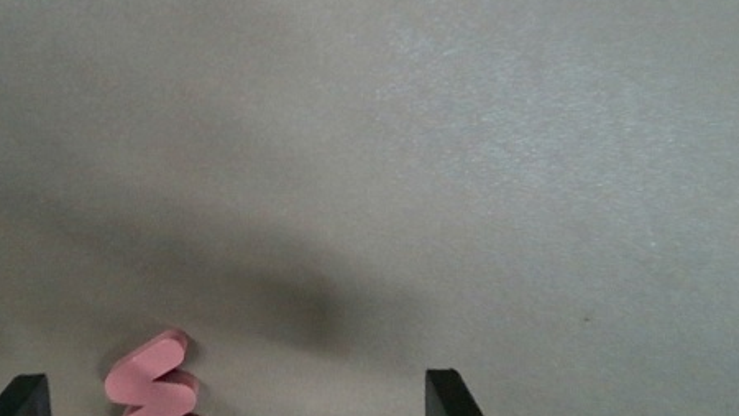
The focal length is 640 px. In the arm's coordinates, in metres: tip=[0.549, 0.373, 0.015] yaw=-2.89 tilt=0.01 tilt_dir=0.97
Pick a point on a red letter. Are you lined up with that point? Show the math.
Red letter: at (160, 398)
Spot straight below the gripper: (243, 347)
Gap right in the image ≈ -0.023 m
Gap up in the image ≈ -0.012 m
Image right, in the arm's axes = (cos(yaw), sin(yaw)) = (cos(-2.89), sin(-2.89)) = (-0.969, -0.249)
Image up, in the arm's axes = (-sin(yaw), cos(yaw)) = (0.249, -0.969)
Move = gap right × image right + gap up × image up = -0.023 × (-0.969, -0.249) + (-0.012) × (0.249, -0.969) = (0.019, 0.017) m
New position = tip + move = (0.549, 0.373) + (0.019, 0.017) = (0.568, 0.390) m
Distance to move = √(0.019² + 0.017²) = 0.025 m
Lined up (within 0.02 m)? 0.025 ≥ 0.02, so no
